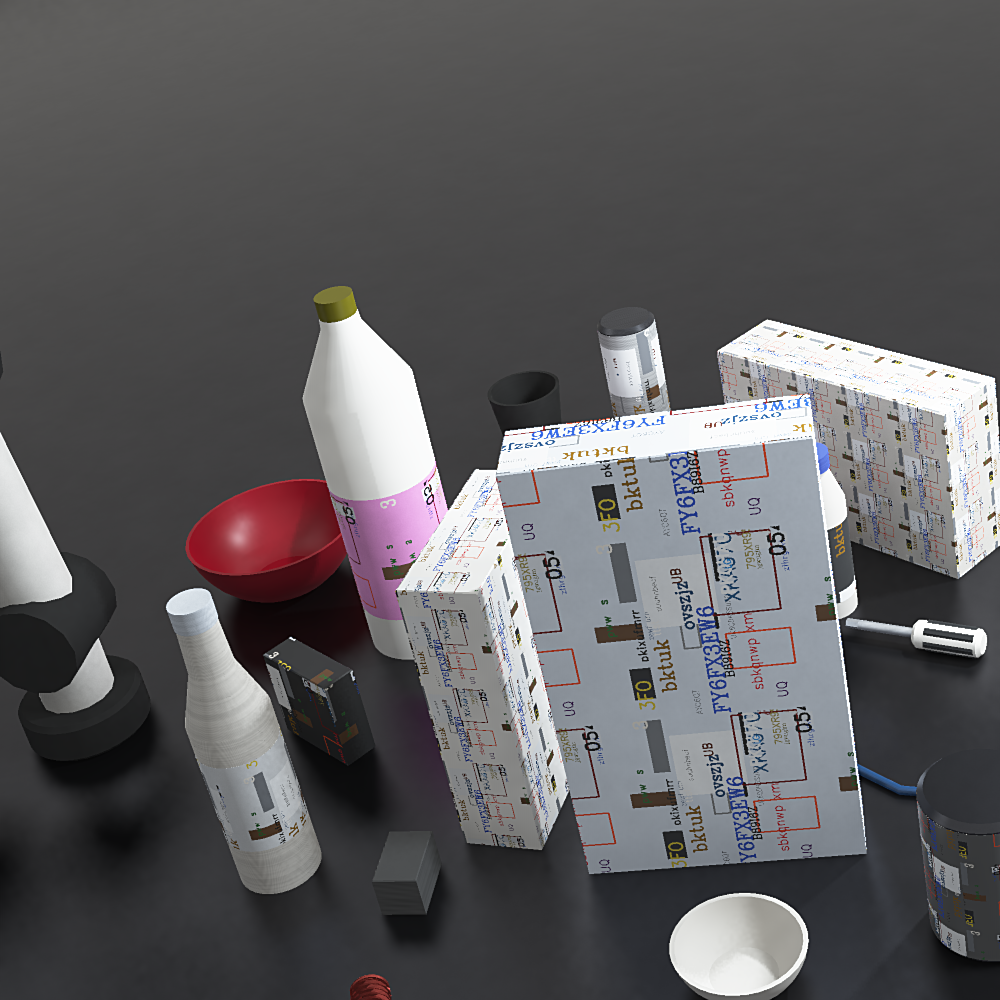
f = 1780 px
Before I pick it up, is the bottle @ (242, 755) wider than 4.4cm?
yes
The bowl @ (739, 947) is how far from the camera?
111.5cm
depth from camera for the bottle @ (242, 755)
119.2cm
